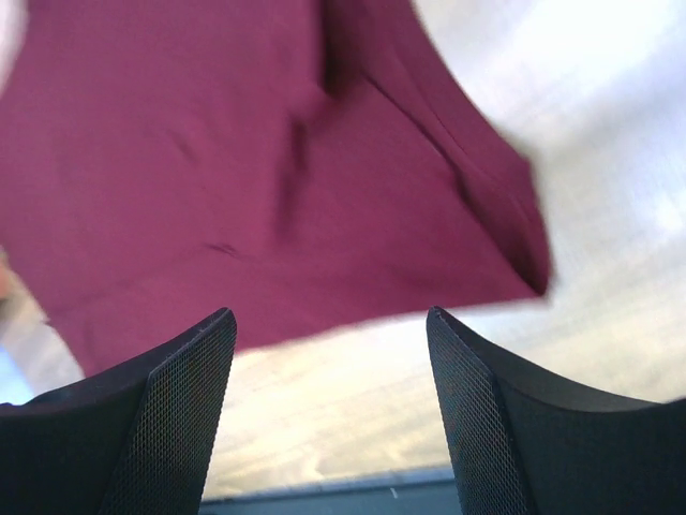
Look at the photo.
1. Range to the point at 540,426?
about 6.3 centimetres
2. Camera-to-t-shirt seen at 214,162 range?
about 32.5 centimetres
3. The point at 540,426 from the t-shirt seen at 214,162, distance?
about 30.9 centimetres
